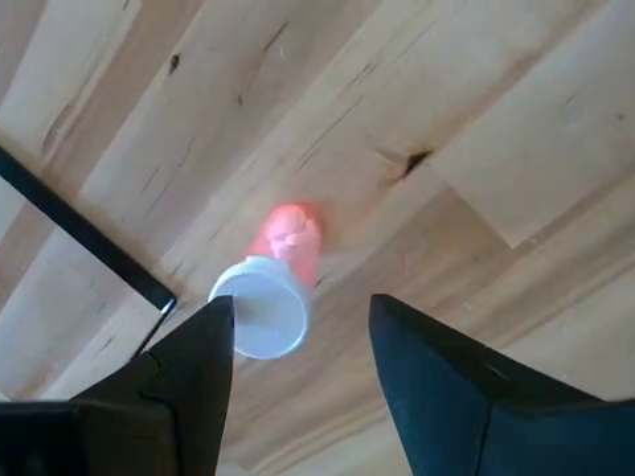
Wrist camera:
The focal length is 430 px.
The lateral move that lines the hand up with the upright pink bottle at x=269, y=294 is 0.010 meters left.
